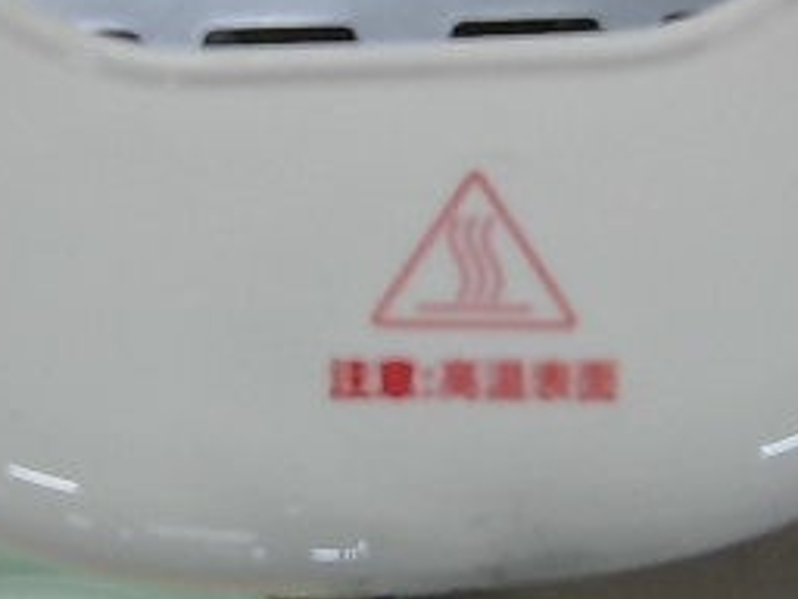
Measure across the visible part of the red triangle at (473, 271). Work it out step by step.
Physical span ≈ 1.4 cm
Opposite edges: (473, 173), (473, 329)
Span in the image = 329 − 173 = 156 px
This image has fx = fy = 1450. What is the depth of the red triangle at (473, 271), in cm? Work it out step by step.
Distance = focal length × physical span ÷ span in the image = 1450 × 1.4 ÷ 156 = 13.0 cm
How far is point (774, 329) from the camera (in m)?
0.129
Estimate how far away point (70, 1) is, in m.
0.127
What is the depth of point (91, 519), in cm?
12.9
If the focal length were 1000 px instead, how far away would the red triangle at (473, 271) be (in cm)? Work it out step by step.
Distance = focal length × physical span ÷ span in the image = 1000 × 1.4 ÷ 156 = 9.0 cm
